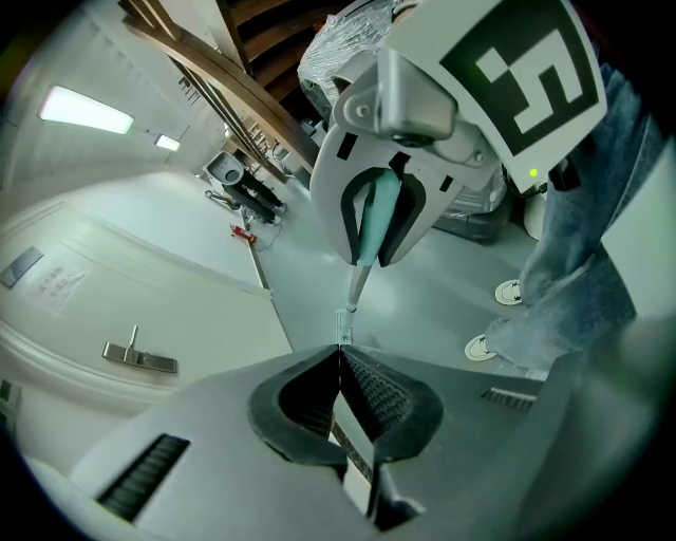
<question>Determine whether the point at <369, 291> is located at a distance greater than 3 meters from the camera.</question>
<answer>Nope.</answer>
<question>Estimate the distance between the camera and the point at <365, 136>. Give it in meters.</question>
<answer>0.072 meters.</answer>
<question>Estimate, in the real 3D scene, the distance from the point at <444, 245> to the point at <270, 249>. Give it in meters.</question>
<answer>2.162 meters.</answer>
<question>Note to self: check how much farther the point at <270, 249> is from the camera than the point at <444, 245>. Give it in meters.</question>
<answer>1.339 meters.</answer>
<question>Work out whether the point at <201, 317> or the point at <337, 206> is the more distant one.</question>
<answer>The point at <201, 317>.</answer>
